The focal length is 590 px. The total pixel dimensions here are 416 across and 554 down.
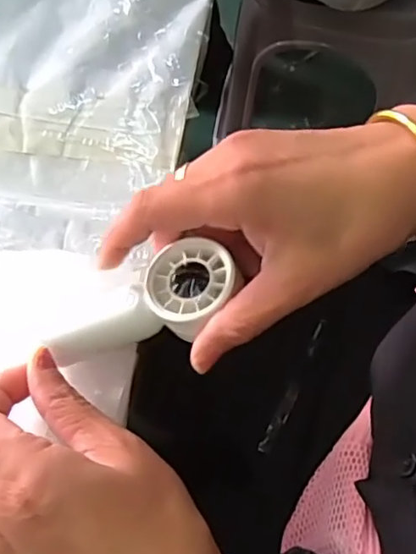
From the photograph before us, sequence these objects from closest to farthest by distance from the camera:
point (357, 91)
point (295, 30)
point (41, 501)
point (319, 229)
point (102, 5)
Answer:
point (41, 501) → point (319, 229) → point (102, 5) → point (295, 30) → point (357, 91)

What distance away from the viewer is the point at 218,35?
1202 millimetres

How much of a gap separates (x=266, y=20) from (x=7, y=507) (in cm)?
74.5

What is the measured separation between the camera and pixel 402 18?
2.472ft

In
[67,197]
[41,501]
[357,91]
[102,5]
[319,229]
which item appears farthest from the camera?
[357,91]

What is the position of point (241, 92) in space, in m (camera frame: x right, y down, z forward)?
(0.055, -0.302, 0.945)

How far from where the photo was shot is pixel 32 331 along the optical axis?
0.329 metres

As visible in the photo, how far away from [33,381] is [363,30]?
0.689 meters

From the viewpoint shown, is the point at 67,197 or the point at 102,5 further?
the point at 102,5

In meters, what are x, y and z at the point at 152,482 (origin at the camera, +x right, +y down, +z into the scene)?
(-0.023, 0.086, 0.251)

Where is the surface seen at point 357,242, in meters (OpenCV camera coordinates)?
(0.065, -0.015, 0.255)

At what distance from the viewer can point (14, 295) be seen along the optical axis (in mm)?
342

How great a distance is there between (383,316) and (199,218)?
237mm

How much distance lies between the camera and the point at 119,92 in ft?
1.288

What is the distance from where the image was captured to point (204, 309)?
0.285 m

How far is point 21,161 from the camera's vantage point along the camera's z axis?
0.380 meters

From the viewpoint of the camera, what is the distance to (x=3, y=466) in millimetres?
240

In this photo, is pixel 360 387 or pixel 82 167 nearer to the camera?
pixel 82 167

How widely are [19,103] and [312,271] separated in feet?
0.804

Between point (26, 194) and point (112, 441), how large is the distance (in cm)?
18.2

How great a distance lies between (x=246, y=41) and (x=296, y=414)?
2.045 feet

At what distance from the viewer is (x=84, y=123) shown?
0.387m

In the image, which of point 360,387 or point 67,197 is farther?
point 360,387
